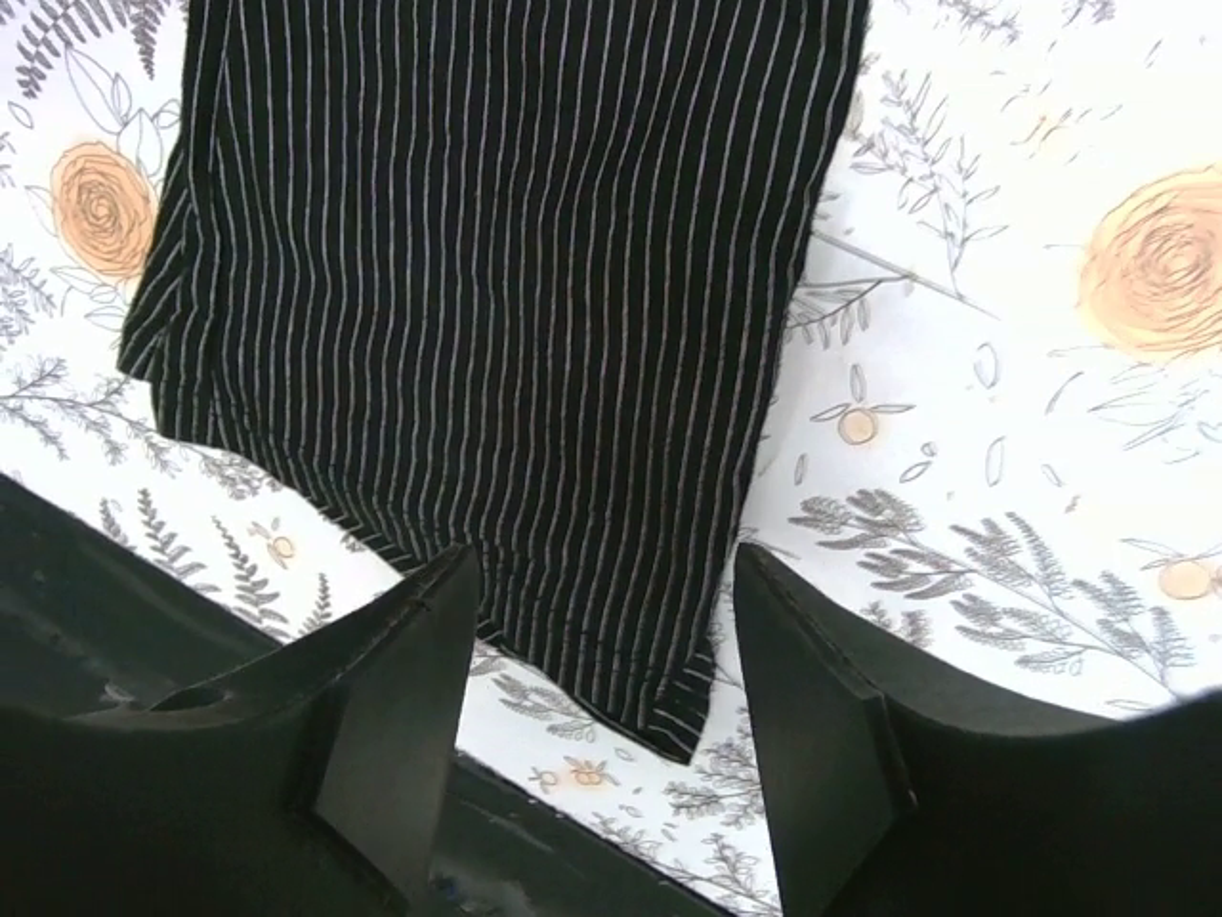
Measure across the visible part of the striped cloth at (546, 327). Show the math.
True size ≈ 18.2 cm
Endpoints: (156, 236), (772, 380)
Apparent size = √((772 − 156)² + (380 − 236)²) = 633 px
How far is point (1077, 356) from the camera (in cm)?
17.5
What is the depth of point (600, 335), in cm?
19.6
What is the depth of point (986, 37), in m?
0.159
